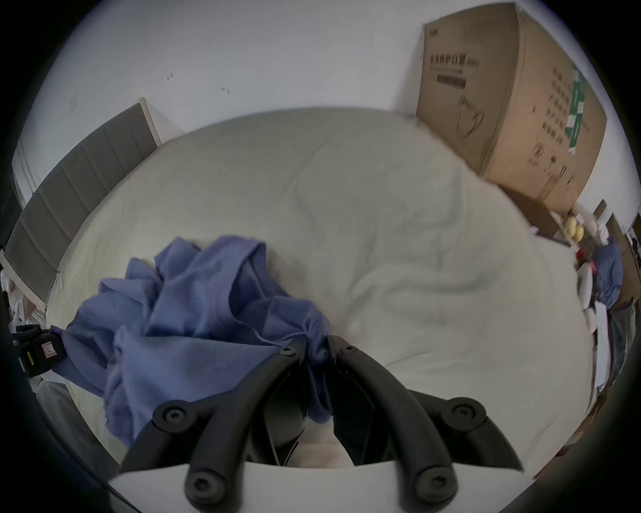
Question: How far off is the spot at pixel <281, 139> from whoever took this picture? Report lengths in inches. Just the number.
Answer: 16.8

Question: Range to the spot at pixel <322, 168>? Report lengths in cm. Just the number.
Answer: 32.2

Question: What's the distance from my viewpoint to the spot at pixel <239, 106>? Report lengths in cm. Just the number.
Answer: 70.1

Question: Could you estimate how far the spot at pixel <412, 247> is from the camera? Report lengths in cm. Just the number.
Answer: 21.7

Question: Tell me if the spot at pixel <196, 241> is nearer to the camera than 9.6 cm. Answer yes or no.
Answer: no

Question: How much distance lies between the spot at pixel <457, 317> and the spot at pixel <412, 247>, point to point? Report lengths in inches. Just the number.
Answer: 3.9

